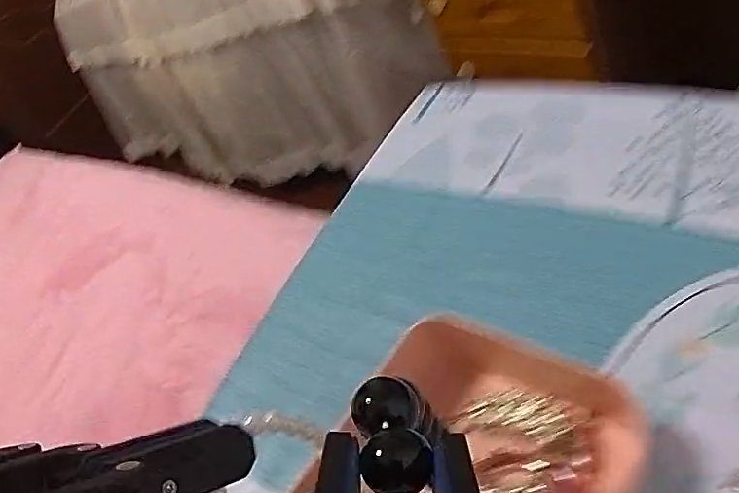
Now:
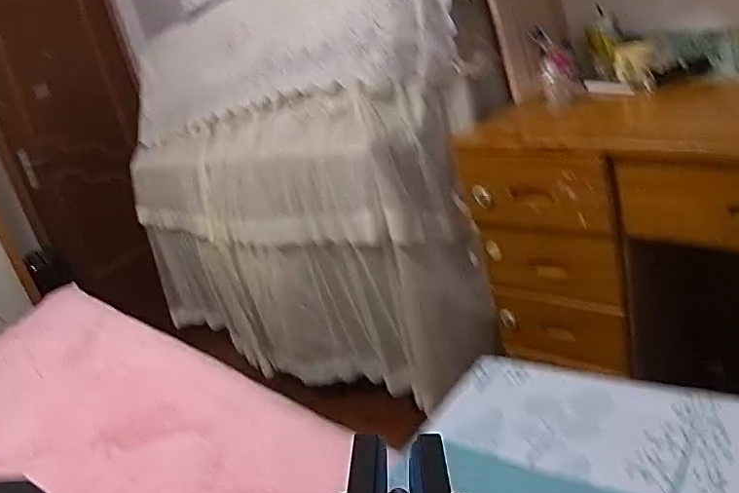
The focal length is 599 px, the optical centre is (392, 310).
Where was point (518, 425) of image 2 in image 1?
[469, 152]
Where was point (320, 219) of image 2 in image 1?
[247, 7]
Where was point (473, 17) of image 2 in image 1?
out of view
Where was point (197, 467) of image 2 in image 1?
[140, 286]
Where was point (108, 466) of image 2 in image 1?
[57, 312]
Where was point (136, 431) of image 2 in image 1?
[80, 267]
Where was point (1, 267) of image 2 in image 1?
out of view
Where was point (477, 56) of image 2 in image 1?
out of view
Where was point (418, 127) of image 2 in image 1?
out of view
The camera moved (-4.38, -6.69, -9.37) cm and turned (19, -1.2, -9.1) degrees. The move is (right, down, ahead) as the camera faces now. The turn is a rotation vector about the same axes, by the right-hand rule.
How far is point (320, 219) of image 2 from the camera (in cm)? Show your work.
Same point in image 1: (247, 7)
Lens distortion: too large to triangulate
Depth by eye ≈ 141.2 cm
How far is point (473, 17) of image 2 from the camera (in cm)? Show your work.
Same point in image 1: out of view, so can't triangulate
Depth by eye ≈ 121.7 cm
